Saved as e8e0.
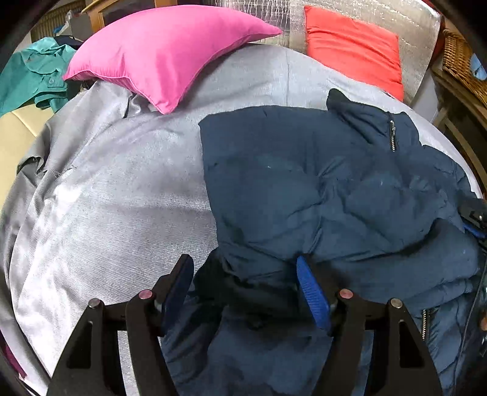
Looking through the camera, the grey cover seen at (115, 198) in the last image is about 17.1 centimeters away.
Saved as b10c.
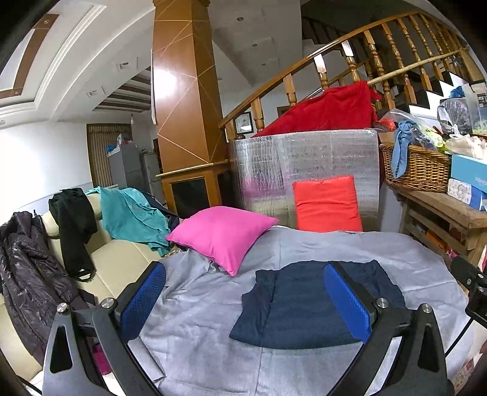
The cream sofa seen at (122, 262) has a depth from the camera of 63.8 centimeters.
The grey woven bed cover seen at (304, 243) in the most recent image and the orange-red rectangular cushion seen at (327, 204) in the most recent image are 33.3 centimeters apart.
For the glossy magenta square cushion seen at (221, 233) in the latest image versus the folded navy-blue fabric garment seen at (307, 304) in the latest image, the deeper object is the glossy magenta square cushion.
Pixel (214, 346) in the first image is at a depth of 10.1 centimeters.
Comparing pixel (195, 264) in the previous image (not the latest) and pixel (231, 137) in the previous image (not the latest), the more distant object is pixel (231, 137) in the previous image (not the latest).
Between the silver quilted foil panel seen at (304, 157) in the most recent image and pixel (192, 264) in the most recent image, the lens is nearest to pixel (192, 264) in the most recent image.
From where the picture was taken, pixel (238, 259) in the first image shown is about 12.0 centimeters away.
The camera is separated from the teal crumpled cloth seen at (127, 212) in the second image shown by 82.6 centimeters.
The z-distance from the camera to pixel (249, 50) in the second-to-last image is 29.2 centimeters.
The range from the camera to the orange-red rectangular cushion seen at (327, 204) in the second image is 102.2 centimeters.
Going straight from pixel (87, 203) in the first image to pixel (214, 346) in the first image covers 20.7 centimeters.
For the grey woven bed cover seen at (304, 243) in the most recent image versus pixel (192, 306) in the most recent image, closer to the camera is pixel (192, 306) in the most recent image.
